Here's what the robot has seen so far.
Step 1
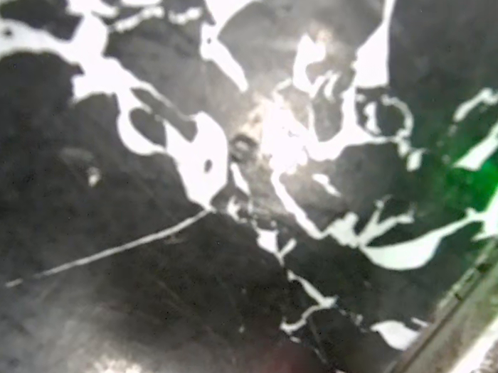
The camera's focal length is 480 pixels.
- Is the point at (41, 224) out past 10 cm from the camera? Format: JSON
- {"value": false}
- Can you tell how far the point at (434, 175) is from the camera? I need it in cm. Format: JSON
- {"value_cm": 7.1}
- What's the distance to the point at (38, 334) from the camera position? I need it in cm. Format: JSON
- {"value_cm": 6.6}
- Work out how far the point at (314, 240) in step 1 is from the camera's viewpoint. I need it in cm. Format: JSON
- {"value_cm": 7.0}
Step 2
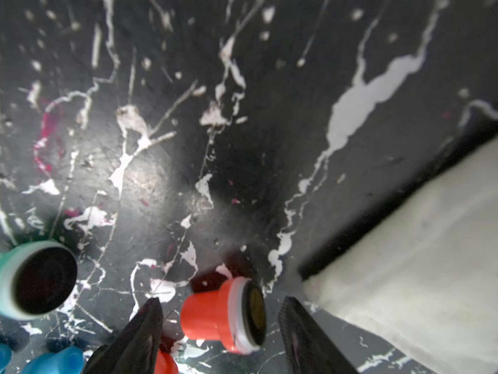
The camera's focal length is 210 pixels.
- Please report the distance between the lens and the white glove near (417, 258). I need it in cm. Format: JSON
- {"value_cm": 9.1}
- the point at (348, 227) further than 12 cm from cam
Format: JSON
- {"value": false}
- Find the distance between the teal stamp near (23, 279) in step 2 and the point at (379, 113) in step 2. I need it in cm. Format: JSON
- {"value_cm": 12.6}
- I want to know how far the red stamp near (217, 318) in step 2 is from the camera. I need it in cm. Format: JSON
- {"value_cm": 7.7}
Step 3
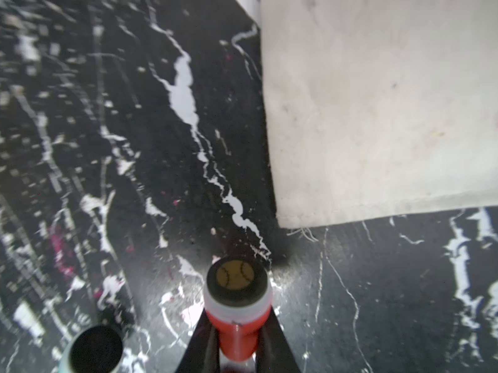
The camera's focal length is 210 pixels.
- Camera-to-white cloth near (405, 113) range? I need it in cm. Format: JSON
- {"value_cm": 9.4}
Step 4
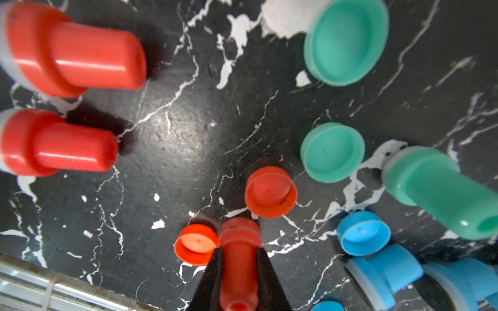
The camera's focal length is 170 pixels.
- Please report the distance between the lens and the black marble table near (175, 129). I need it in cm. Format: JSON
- {"value_cm": 7.5}
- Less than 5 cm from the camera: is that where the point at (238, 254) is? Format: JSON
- {"value": false}
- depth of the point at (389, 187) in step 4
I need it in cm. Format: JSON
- {"value_cm": 8.2}
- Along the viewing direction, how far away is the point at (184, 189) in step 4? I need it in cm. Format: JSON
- {"value_cm": 8.7}
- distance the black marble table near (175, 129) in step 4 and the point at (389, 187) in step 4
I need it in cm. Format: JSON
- {"value_cm": 10.1}
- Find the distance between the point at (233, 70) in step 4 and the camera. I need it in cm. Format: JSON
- {"value_cm": 6.5}
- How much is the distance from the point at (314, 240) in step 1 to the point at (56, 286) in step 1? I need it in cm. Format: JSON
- {"value_cm": 3.7}
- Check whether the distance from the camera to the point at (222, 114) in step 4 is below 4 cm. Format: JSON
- {"value": false}
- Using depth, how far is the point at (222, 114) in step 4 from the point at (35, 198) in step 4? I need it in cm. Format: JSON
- {"value_cm": 10.8}
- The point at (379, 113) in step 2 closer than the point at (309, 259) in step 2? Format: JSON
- {"value": true}
